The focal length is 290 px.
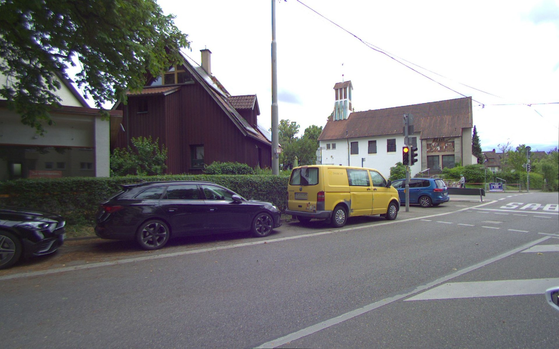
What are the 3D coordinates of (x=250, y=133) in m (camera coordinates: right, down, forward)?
(-1.69, -2.27, 15.74)

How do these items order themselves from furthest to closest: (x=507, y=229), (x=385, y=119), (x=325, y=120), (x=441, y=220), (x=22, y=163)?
(x=325, y=120) → (x=385, y=119) → (x=22, y=163) → (x=441, y=220) → (x=507, y=229)

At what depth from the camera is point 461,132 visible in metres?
43.9

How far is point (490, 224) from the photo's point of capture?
9.11 meters

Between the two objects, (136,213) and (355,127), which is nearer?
(136,213)

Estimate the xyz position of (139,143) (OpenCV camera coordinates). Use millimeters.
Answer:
(-6752, -1497, 13623)

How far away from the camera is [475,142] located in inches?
3135

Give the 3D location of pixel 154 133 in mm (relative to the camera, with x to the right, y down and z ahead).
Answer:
(-6848, -2233, 15405)

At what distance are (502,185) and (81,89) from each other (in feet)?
148

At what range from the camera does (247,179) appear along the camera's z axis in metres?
10.2

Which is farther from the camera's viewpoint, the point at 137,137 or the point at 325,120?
the point at 325,120

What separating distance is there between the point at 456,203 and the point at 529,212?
13.6 feet

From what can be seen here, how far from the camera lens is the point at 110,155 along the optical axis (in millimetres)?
14329

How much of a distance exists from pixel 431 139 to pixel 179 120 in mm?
40634

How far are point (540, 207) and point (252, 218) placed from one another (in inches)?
575

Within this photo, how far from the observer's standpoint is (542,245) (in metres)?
6.30

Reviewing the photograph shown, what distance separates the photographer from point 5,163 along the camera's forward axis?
15013 mm

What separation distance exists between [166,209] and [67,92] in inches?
900

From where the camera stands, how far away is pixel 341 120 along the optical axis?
57.5 metres

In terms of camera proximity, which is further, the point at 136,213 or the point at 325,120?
the point at 325,120

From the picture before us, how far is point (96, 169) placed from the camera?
12092 mm

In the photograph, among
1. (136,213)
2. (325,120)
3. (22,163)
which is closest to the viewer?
(136,213)

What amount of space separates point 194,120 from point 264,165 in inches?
226
